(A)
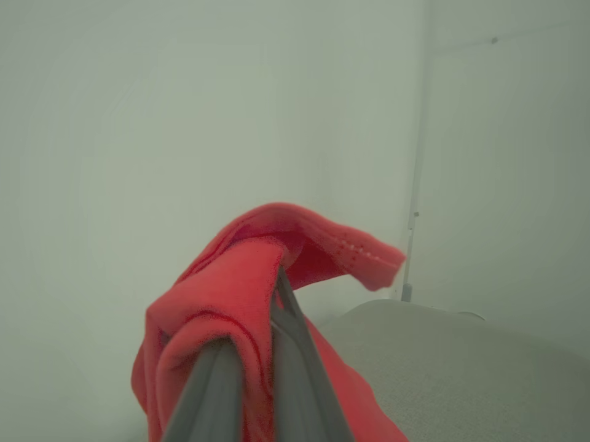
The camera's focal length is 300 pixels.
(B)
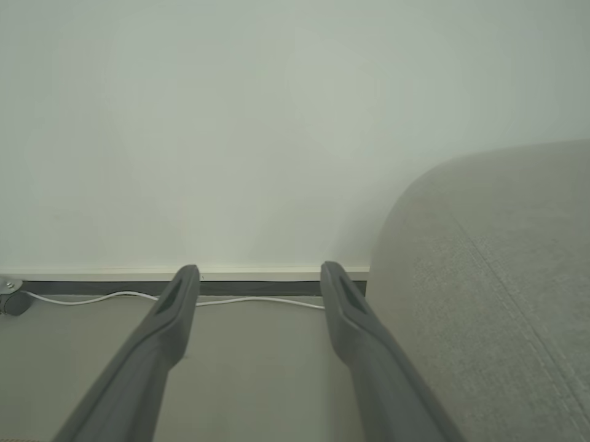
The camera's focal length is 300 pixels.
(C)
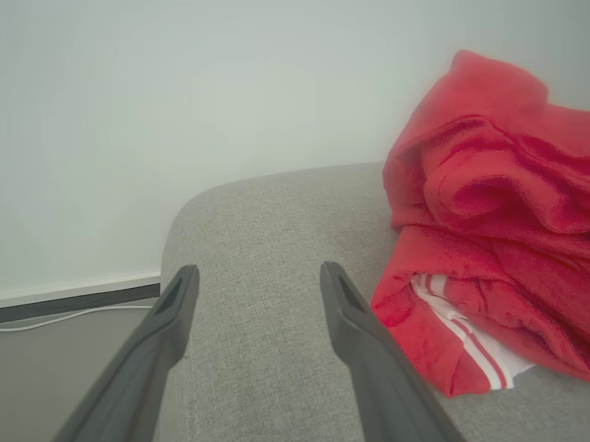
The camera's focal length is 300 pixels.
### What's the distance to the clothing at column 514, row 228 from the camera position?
16.4 cm

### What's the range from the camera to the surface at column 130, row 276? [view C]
62.1 cm

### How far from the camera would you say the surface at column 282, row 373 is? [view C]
17.2 cm

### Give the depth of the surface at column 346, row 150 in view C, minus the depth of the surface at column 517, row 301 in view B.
45.0 cm

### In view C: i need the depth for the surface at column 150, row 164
50.0 cm

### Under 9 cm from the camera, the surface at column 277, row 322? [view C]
no

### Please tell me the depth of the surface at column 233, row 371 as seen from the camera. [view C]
17.9 cm

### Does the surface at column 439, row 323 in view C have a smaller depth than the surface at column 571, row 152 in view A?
yes

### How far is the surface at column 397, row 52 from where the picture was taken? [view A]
78.9 cm

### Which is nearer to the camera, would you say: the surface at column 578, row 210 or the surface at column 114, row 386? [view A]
the surface at column 114, row 386

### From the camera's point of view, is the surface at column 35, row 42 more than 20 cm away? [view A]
yes

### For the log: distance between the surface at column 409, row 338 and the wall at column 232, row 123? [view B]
36.3 cm

